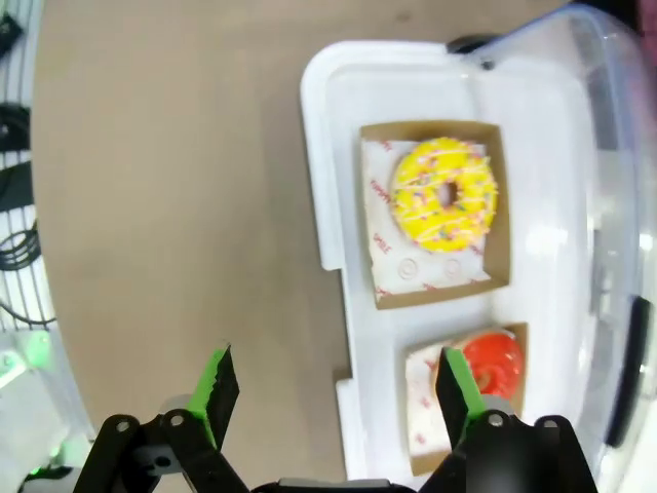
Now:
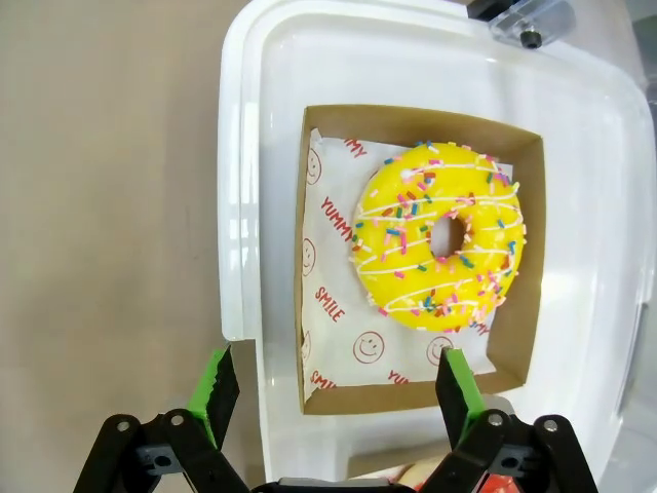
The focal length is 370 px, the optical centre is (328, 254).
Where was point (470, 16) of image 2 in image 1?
[449, 52]
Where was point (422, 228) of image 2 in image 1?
[433, 190]
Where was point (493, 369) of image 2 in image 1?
[488, 277]
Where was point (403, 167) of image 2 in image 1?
[418, 156]
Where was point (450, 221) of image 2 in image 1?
[448, 184]
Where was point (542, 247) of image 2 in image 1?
[507, 194]
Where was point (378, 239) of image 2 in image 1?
[409, 199]
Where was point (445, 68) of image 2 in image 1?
[435, 87]
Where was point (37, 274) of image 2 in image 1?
[171, 253]
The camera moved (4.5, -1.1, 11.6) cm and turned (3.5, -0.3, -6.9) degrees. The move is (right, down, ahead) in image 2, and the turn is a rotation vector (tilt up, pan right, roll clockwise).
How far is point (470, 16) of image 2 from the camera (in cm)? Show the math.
In image 1: (449, 52)
Lens distortion: too large to triangulate
Estimated depth: about 16.1 cm
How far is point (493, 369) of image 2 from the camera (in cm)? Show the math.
In image 1: (488, 277)
Lens distortion: too large to triangulate
Estimated depth: about 20.9 cm
